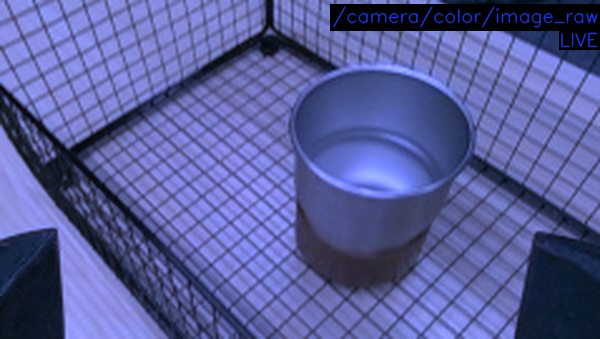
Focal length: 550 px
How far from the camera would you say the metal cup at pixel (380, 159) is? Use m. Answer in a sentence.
It's roughly 0.295 m from the lens.
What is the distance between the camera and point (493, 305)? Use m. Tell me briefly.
0.289 m or so.
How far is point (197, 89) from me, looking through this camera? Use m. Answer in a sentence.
It's 0.389 m away.
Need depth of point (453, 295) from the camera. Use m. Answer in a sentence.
Its depth is about 0.291 m.
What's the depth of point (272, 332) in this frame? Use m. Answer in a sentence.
Point (272, 332) sits about 0.273 m away.
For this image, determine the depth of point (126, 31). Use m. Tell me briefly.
0.435 m or so.
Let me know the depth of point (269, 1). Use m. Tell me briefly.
Estimated at 0.403 m.
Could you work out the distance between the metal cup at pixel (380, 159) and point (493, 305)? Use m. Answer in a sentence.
My estimate is 0.095 m.
